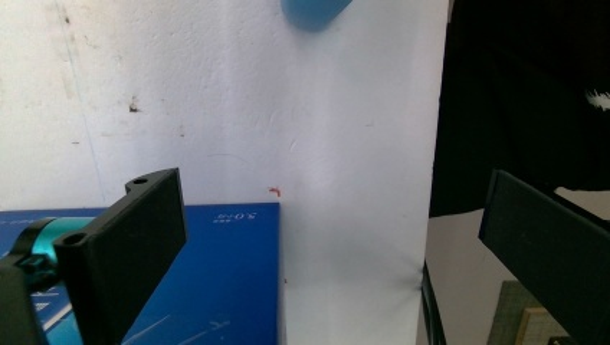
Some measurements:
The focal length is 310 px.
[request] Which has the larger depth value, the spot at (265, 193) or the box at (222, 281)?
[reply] the spot at (265, 193)
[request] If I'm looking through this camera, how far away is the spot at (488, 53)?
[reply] roughly 36.9 centimetres
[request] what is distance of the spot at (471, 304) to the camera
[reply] roughly 116.7 centimetres
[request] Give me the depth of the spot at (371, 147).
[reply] roughly 27.8 centimetres
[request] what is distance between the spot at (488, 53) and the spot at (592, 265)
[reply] roughly 37.8 centimetres
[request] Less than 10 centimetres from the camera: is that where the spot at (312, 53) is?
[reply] no
